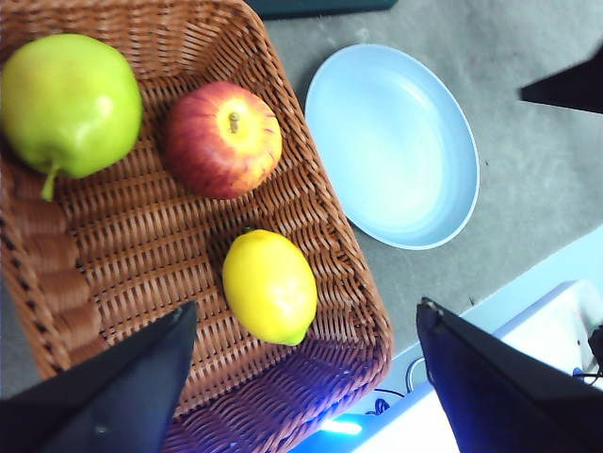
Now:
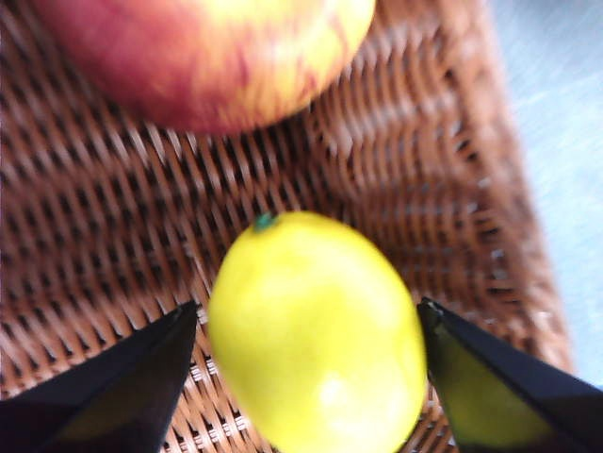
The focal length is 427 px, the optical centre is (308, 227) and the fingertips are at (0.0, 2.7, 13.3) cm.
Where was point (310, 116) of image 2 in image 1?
[254, 199]
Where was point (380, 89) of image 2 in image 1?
[284, 183]
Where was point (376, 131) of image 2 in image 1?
[284, 201]
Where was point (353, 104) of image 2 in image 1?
[273, 191]
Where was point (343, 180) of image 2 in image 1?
[271, 225]
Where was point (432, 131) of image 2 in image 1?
[307, 196]
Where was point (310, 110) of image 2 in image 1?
[253, 197]
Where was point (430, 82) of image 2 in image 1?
[302, 178]
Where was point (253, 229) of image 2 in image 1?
[243, 232]
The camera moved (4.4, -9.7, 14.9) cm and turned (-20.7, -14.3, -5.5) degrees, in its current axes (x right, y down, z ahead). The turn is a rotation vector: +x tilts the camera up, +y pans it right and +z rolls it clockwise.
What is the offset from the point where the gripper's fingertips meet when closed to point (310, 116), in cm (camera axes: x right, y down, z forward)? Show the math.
Match in image 1: (254, 199)
Lens distortion: small
With the camera's turn undone = (254, 199) rotated by (20.7, 14.3, 5.5) degrees = (373, 32)
Shift in y = 32 - 116 = -84 px
Pixels from centre = 32 - 227 = -195 px
Depth = (focal length × move down - pixels from centre × move ahead) / shift = (427 × (-9.7) - (-195) × 14.9) / (-84) = (-4141.9 - (-2905.5)) / (-84) = -1236.4 / (-84) = 14.7 cm
Right of the camera = (x - centre x) × depth / focal length = (310 - 308) × 14.7 / 427 = 0.1 cm
Down from the camera = (y - centre y) × depth / focal length = (116 - 227) × 14.7 / 427 = -3.8 cm
From the fingertips = (right, down, depth) - fingertips = (0.1, -3.8, 14.7) - (0.0, 2.7, 13.3) = (0.1, -6.5, 1.4) cm
Between the fingers? no
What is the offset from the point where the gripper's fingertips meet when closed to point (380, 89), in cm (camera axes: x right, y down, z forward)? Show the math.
Match in image 1: (284, 183)
Lens distortion: small
With the camera's turn undone = (284, 183) rotated by (20.7, 14.3, 5.5) degrees = (409, 13)
Shift in y = 13 - 89 = -76 px
Pixels from centre = 13 - 227 = -214 px
Depth = (focal length × move down - pixels from centre × move ahead) / shift = (427 × (-9.7) - (-214) × 14.9) / (-76) = (-4141.9 - (-3188.6)) / (-76) = -953.3 / (-76) = 12.5 cm
Right of the camera = (x - centre x) × depth / focal length = (380 - 308) × 12.5 / 427 = 2.1 cm
Down from the camera = (y - centre y) × depth / focal length = (89 - 227) × 12.5 / 427 = -4.0 cm
From the fingertips = (right, down, depth) - fingertips = (2.1, -4.0, 12.5) - (0.0, 2.7, 13.3) = (2.1, -6.7, -0.8) cm
Between the fingers? no
